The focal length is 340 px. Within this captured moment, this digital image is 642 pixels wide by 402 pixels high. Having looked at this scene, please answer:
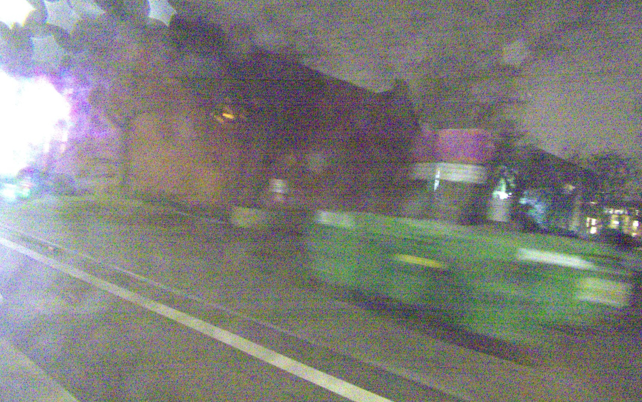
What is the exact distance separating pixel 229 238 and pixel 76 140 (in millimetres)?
15850

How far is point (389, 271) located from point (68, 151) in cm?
2421

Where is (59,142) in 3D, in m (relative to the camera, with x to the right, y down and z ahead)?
(-17.36, -3.70, 23.23)

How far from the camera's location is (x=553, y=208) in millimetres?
55391

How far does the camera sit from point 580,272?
4.97 m

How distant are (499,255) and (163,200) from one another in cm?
1995

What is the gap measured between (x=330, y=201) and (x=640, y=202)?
77.0 meters

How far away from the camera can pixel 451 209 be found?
6.98 meters

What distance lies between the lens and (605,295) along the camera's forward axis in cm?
568

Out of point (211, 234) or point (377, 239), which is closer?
point (377, 239)

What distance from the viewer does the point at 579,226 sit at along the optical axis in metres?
68.0

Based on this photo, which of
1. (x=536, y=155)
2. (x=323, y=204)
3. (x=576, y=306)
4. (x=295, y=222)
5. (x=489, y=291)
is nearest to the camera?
(x=489, y=291)

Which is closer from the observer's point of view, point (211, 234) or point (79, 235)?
point (79, 235)

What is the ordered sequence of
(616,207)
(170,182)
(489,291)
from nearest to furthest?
(489,291) < (170,182) < (616,207)

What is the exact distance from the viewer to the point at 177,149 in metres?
24.7

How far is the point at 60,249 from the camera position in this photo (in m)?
7.60

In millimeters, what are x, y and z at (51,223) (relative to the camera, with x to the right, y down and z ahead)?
(-8448, 692, 10913)

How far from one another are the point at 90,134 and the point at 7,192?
9.20m

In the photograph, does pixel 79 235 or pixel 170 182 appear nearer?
pixel 79 235

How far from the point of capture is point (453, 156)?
618 centimetres

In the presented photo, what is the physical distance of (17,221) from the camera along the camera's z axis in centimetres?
1037

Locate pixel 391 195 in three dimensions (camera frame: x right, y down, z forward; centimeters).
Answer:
(728, -48, 3560)

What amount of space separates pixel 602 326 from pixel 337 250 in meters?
4.88
